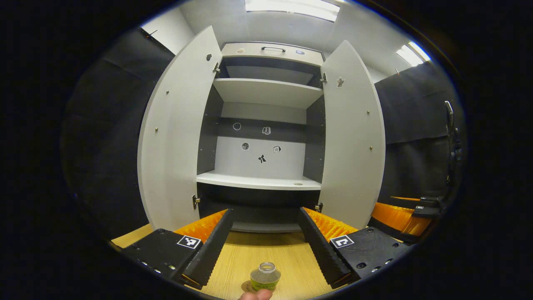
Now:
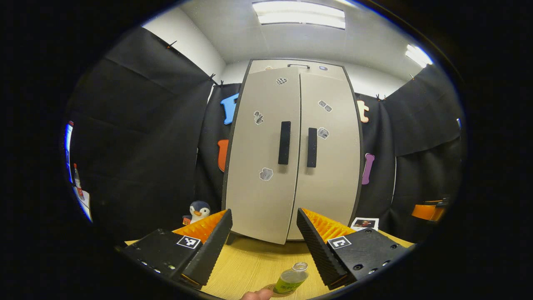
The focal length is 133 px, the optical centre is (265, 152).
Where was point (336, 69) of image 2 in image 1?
[314, 54]
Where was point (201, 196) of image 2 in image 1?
hidden
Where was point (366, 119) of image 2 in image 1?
hidden
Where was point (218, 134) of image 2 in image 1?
hidden
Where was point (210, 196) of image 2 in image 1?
hidden
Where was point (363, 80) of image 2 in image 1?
hidden
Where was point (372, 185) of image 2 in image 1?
hidden
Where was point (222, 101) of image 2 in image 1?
hidden
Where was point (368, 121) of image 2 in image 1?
hidden
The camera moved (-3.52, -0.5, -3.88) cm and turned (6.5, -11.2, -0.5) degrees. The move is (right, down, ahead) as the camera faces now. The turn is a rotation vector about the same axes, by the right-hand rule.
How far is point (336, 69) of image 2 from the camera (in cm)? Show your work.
Match in image 1: (314, 54)
Lens distortion: too large to triangulate
Estimated depth ≈ 49.5 cm
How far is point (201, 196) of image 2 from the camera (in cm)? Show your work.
Match in image 1: hidden, so can't triangulate
Estimated depth ≈ 100.1 cm
